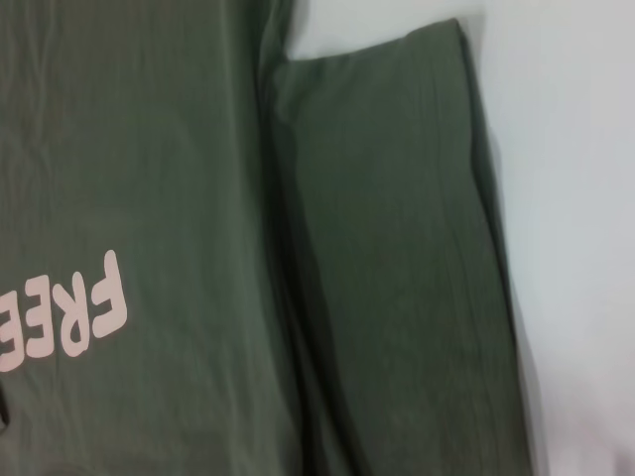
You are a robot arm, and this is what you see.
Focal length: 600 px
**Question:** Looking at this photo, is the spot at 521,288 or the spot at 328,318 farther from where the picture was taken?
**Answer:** The spot at 328,318

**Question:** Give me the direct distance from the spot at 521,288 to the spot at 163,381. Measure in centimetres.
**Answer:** Approximately 19.8 centimeters

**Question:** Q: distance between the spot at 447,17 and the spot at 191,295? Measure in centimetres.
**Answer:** Approximately 17.9 centimeters

